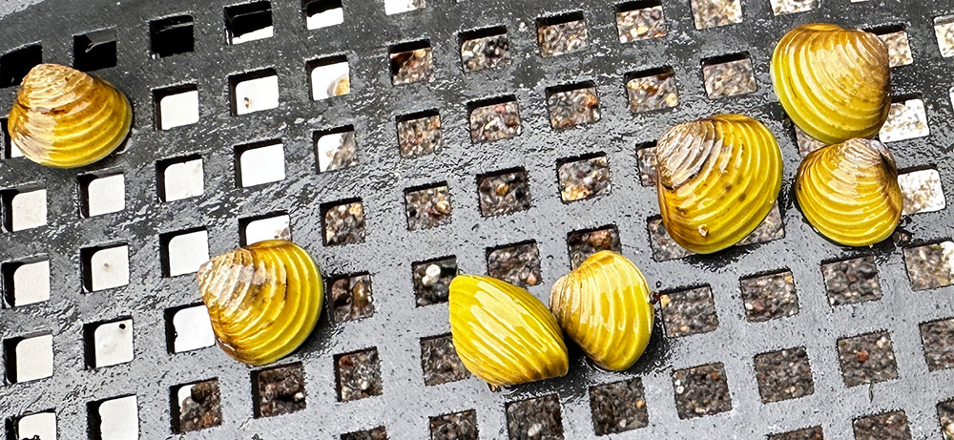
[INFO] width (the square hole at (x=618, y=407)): 1 cm
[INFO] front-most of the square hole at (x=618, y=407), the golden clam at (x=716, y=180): the golden clam
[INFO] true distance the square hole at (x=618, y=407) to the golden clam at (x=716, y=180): 5 cm
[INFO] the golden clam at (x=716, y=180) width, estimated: 2 cm
